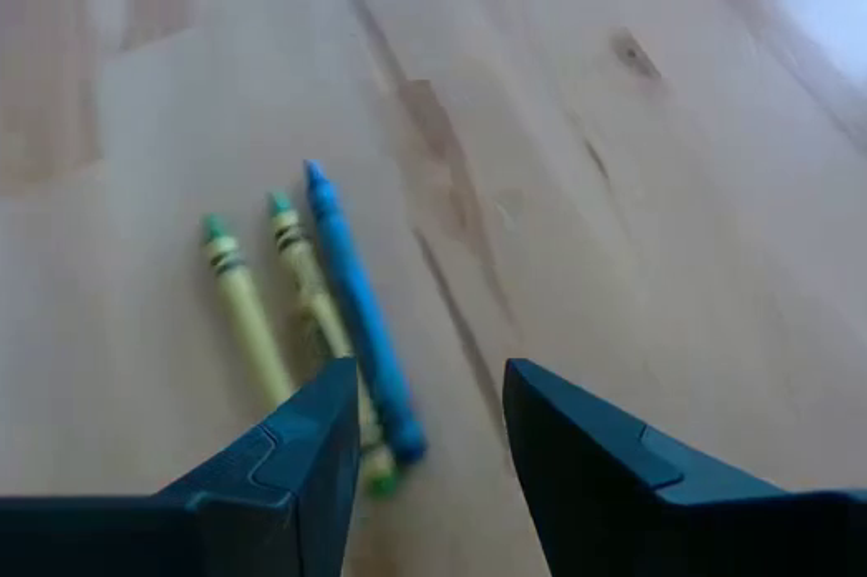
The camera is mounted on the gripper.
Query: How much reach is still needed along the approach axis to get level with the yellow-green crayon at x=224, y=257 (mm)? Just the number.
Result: 54
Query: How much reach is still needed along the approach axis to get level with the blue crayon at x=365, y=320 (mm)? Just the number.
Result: 32
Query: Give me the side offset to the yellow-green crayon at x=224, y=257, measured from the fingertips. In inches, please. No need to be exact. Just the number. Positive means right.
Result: -2
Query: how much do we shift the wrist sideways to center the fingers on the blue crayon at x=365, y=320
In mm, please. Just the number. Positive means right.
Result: -18
